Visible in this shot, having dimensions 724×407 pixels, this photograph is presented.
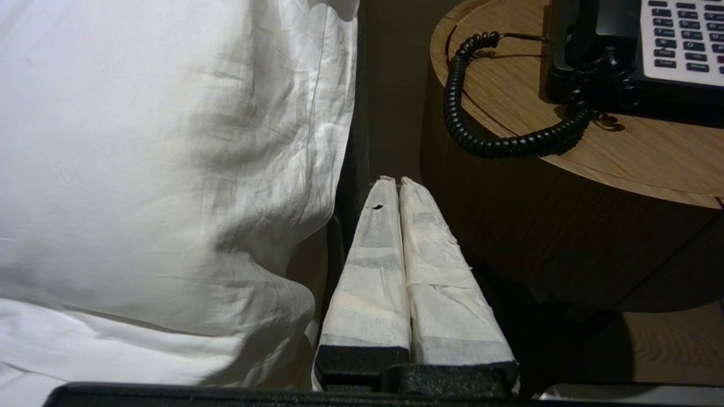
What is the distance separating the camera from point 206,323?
225 mm

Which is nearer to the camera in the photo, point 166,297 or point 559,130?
point 166,297

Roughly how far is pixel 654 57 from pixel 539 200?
0.15 m

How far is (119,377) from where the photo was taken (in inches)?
8.18

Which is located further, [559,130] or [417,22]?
[417,22]

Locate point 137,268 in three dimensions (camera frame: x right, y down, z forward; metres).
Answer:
(-0.130, 0.035, 0.210)

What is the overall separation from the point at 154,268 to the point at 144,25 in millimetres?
172

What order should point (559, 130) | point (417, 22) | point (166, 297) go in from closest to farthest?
point (166, 297) → point (559, 130) → point (417, 22)

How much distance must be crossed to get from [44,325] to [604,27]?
0.44 meters

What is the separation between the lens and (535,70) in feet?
1.18

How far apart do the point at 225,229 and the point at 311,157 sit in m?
0.10

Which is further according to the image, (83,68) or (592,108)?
(592,108)

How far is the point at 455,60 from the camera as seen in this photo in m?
0.34

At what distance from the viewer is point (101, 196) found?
0.681 ft

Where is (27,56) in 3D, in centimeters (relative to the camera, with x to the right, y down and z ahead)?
(-21.7, -9.8, 23.7)

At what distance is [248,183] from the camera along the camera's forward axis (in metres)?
0.25

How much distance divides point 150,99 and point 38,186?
79mm

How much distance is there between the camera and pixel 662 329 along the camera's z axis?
0.81m

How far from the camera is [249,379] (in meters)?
0.26

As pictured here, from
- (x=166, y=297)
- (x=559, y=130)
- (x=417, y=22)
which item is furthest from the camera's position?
(x=417, y=22)

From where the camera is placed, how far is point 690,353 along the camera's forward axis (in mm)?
779

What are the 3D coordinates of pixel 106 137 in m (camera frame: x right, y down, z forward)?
(-0.153, -0.042, 0.218)

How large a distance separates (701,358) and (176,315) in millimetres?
1030
